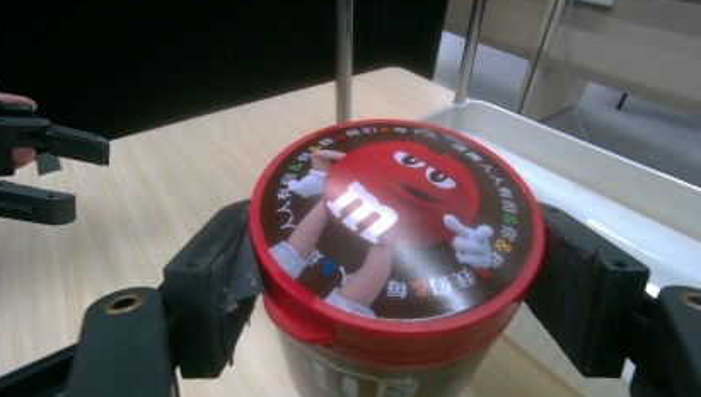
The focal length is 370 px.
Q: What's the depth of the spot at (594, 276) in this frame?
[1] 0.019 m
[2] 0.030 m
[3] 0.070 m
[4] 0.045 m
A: 3
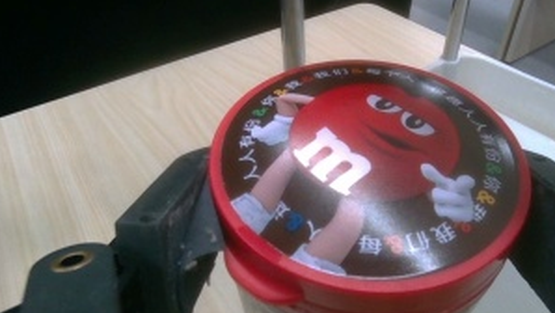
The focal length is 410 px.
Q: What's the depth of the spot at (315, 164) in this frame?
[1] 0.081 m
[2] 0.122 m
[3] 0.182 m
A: 1
